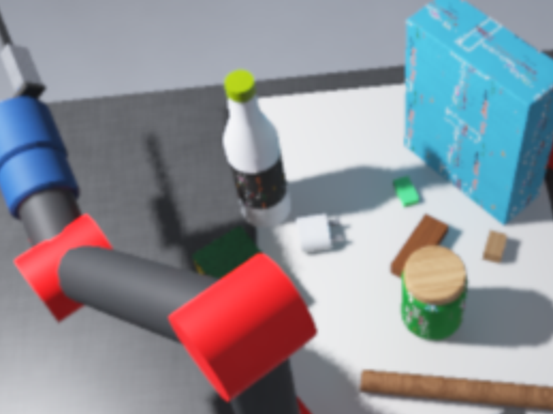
Could you estimate how far the bottle at column 255, row 154 is from the camera (centimetres)? Reply in plain English. -> The depth of the bottle at column 255, row 154 is 94.5 centimetres.
Find the distance between the block at column 417, row 237 and the spot at pixel column 159, row 278. Use centimetres. Reply in plain English. -> Measured in 3D, the distance from the block at column 417, row 237 to the spot at pixel column 159, row 278 is 44.5 centimetres.
How far from the camera would you say the spot at pixel column 475, row 387 is (centimetres)? Reply in plain English. -> In this image, the depth of the spot at pixel column 475, row 387 is roughly 89.9 centimetres.
What depth does the camera see the box at column 481, row 105 at (centimetres)? Reply in plain English. -> The camera is separated from the box at column 481, row 105 by 91.1 centimetres.
how far apart the bottle at column 255, row 154 and the box at column 481, row 105
Use centimetres. Reply in plain English. -> Straight-line distance, the bottle at column 255, row 154 to the box at column 481, row 105: 24.3 centimetres.
Which has the larger depth value, the spot at pixel column 440, row 133 or the spot at pixel column 159, row 278? Reply in plain English. -> In terms of distance to the camera, between the spot at pixel column 440, row 133 and the spot at pixel column 159, row 278 the larger belongs to the spot at pixel column 440, row 133.
What's the range from the camera to the spot at pixel column 317, row 244 (centimetres)? Reply in plain English. -> Measured from the camera, the spot at pixel column 317, row 244 is 102.0 centimetres away.
